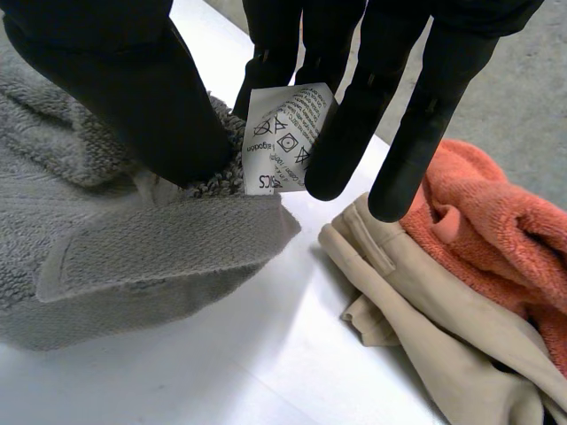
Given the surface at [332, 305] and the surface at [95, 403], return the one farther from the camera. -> The surface at [332, 305].
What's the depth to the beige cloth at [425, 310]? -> Approximately 223 mm.
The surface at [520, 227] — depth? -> Approximately 189 mm.
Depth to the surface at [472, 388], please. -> Approximately 210 mm.
